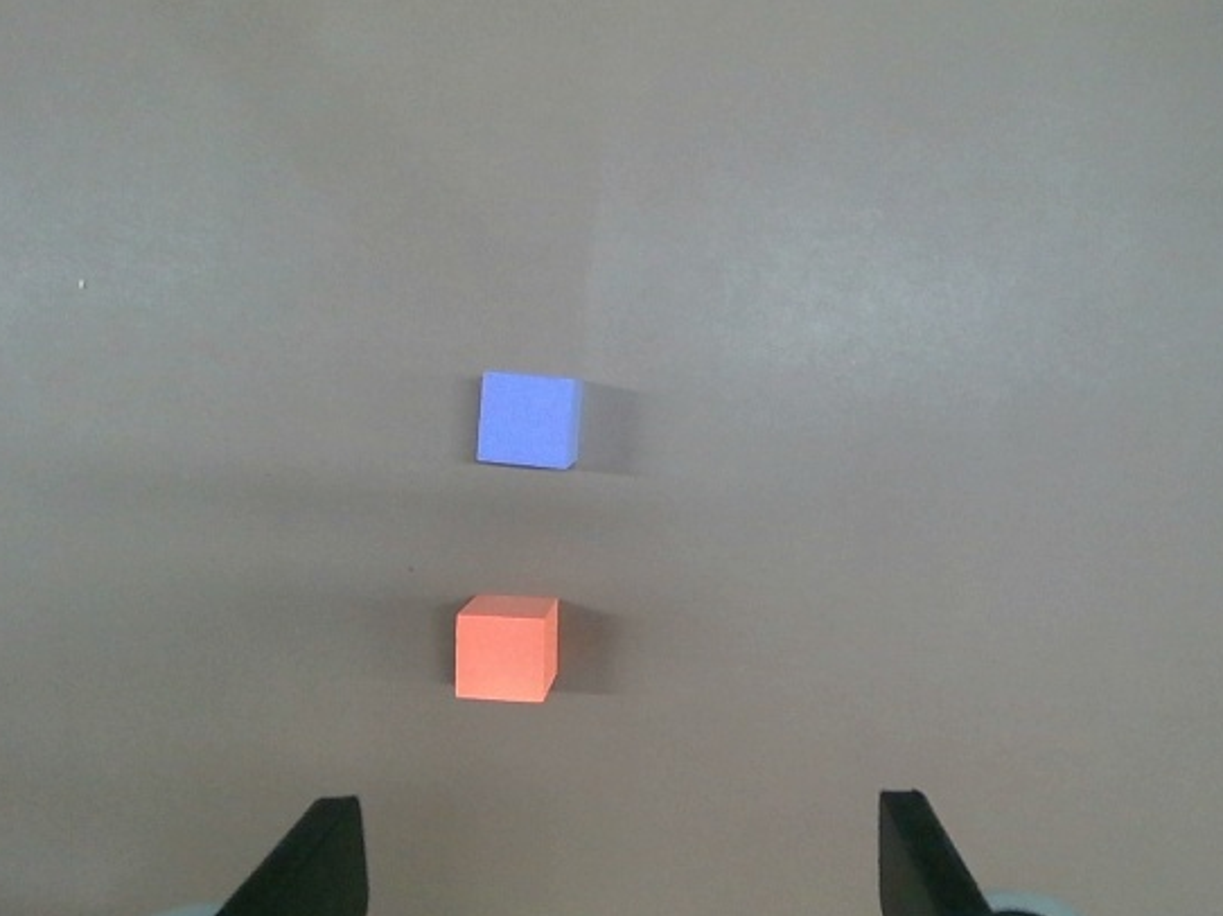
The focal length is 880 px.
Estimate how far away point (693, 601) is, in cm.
65.5
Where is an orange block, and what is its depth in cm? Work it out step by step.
Pixel: (506, 635)
Opposite edges: (456, 648), (556, 648)
Apparent size = 556 - 456 = 100 px
Actual size: about 6.8 cm
Depth = focal length * actual size / apparent size = 880 * 6.8 / 100 = 59.8 cm
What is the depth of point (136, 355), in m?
0.643
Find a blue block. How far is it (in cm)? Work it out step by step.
Pixel: (526, 409)
Opposite edges: (482, 417), (578, 424)
Apparent size = sqrt((578 - 482)^2 + (424 - 417)^2) = 96 px
Actual size: about 6.4 cm
Depth = focal length * actual size / apparent size = 880 * 6.4 / 96 = 58.7 cm
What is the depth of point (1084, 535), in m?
0.641
